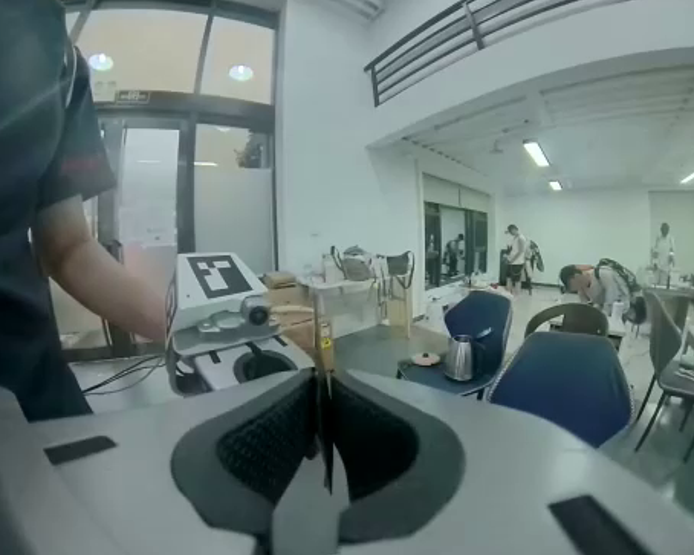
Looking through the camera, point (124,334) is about 190 centimeters away.
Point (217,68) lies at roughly 200 centimeters from the camera.
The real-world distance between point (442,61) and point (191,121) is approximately 306 centimeters.
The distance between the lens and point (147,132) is 171 centimeters.
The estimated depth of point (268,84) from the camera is 243 centimeters.
